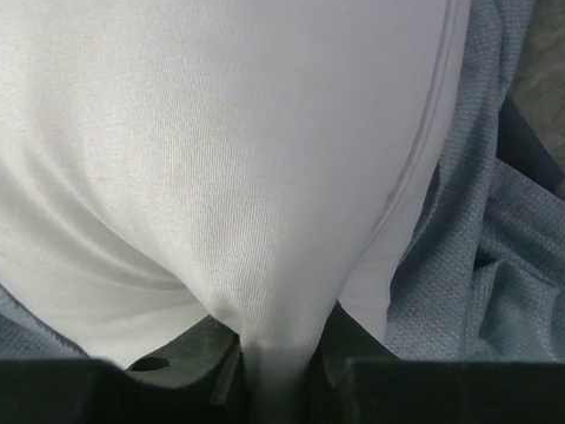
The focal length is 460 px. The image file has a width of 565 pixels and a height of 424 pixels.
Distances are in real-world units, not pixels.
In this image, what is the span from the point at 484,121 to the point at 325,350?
210 mm

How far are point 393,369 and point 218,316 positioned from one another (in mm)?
74

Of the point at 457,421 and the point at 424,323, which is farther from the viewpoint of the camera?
the point at 424,323

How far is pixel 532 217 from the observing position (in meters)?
0.251

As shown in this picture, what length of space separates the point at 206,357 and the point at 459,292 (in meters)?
0.195

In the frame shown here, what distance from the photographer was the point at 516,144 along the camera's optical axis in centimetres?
25.8

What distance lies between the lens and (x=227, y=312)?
10.1cm

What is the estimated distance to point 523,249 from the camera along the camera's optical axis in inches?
10.01

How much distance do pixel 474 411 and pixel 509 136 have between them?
26.4 centimetres

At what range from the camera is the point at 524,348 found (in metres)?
0.246

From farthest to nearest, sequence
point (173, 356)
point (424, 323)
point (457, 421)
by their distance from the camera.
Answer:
point (424, 323) > point (173, 356) > point (457, 421)

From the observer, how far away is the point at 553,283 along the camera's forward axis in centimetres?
24.6

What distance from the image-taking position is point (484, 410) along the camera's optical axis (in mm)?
31

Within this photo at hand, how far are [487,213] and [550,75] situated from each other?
0.083 metres

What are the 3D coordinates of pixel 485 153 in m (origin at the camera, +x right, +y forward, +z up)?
(0.110, 0.246, 0.032)

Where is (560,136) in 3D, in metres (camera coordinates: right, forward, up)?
(0.153, 0.246, 0.042)

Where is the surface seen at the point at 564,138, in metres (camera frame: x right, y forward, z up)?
(0.154, 0.245, 0.040)

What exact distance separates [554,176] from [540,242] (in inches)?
1.47

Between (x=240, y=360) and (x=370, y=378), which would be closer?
(x=370, y=378)

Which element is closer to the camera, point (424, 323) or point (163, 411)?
point (163, 411)

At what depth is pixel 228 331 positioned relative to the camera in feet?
0.307

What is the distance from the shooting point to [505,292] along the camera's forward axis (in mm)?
253

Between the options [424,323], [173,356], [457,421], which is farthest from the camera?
[424,323]
